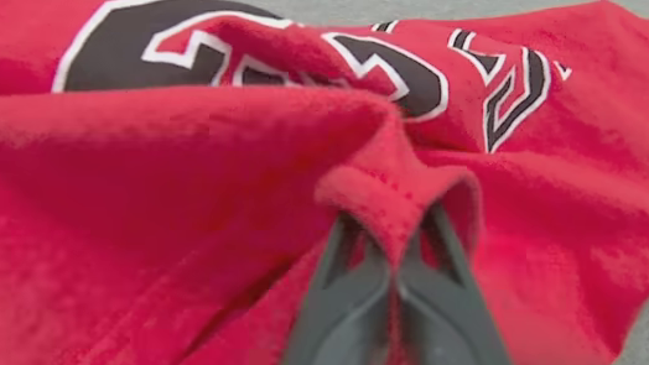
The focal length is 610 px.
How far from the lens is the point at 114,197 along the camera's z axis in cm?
14.0

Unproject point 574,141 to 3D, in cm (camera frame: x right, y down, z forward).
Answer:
(9.2, -1.5, 21.3)

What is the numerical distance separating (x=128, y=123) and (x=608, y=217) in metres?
0.15

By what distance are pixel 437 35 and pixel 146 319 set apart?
142mm

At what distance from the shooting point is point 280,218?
143 millimetres

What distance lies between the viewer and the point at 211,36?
156mm

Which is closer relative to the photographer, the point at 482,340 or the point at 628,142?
the point at 482,340

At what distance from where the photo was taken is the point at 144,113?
0.13 meters

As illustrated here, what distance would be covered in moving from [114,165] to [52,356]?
1.68 inches

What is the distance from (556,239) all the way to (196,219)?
4.66 inches

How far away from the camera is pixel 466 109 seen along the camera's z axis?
19.0 centimetres

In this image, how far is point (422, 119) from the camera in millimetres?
179

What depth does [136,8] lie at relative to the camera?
16.1 centimetres

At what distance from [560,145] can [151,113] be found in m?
0.15

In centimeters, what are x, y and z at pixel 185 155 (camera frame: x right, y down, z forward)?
(-2.9, -0.6, 13.3)

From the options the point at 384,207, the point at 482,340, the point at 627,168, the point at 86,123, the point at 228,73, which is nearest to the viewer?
the point at 482,340

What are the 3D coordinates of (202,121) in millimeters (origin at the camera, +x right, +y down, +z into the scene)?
(-25, -13, 129)

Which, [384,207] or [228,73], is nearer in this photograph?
[384,207]

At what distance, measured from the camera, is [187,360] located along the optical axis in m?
0.15

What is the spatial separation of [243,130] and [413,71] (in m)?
0.07

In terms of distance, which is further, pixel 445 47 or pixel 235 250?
pixel 445 47

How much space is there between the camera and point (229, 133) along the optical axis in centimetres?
12.9

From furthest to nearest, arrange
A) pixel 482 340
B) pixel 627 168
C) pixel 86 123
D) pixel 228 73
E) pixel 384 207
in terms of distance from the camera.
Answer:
1. pixel 627 168
2. pixel 228 73
3. pixel 86 123
4. pixel 384 207
5. pixel 482 340
